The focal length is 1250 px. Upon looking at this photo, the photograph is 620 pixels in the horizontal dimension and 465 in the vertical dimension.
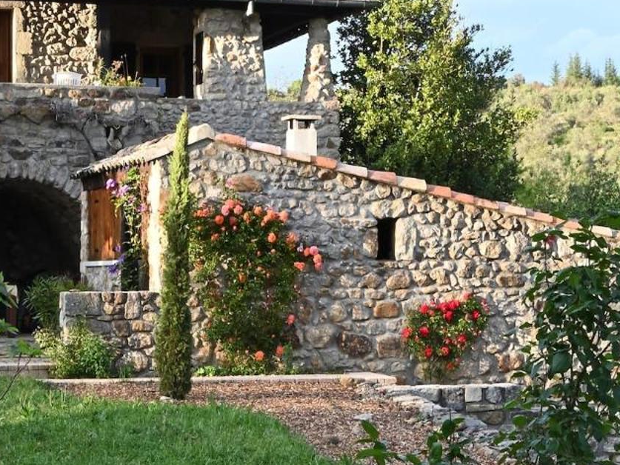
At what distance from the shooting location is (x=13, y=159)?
17810 mm

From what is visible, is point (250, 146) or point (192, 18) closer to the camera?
point (250, 146)

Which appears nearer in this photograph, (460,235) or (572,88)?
(460,235)

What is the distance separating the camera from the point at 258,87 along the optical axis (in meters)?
20.3

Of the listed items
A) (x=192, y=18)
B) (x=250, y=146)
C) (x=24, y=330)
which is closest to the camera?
(x=250, y=146)

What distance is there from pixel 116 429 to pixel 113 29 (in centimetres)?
1279

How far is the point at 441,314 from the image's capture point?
1483 centimetres

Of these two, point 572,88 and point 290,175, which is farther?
point 572,88

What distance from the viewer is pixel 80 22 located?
20.1 metres

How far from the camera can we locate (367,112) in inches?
894

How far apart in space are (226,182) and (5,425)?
5501 mm

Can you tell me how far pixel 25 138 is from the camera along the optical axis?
1784 centimetres

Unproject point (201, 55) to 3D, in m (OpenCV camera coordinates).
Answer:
(-1.77, -2.88, 20.27)

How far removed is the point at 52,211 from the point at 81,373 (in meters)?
7.13

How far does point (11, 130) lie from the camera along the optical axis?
17.8m

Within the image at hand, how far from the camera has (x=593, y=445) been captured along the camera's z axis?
3.98m

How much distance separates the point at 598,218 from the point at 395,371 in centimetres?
1106

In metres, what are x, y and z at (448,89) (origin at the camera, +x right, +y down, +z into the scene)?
(2.49, -2.59, 22.98)

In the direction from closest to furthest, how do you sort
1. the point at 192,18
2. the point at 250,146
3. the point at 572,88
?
the point at 250,146 < the point at 192,18 < the point at 572,88

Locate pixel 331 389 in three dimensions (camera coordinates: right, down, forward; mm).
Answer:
(210, 1590, 12681)

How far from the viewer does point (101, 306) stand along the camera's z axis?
13.6m

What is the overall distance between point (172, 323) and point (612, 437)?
303 inches

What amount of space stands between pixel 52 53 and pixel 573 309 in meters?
17.3
